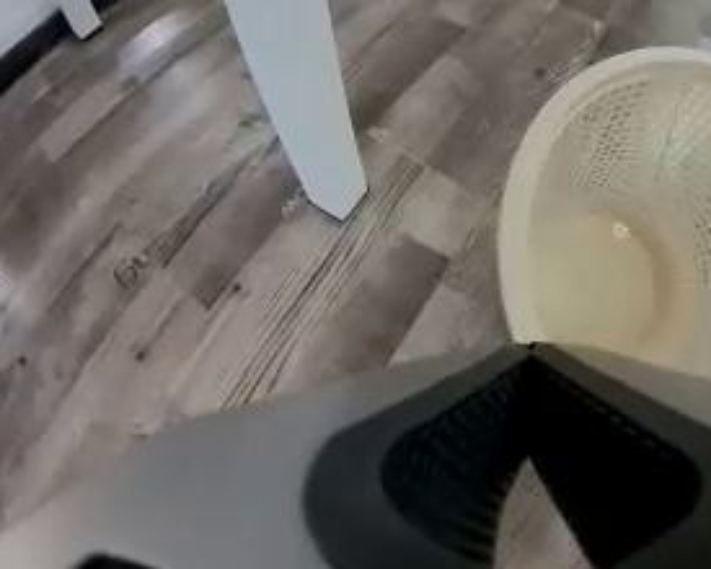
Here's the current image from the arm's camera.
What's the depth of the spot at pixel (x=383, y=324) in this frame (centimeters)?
44.1 centimeters
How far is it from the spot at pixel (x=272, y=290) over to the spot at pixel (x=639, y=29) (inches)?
30.8 inches
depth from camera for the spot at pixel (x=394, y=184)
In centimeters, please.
48.5 centimeters
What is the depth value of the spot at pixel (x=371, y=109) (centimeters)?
52.4 centimeters
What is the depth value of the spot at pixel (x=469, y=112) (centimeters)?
49.8 centimeters
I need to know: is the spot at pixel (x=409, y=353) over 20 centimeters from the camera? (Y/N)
Y
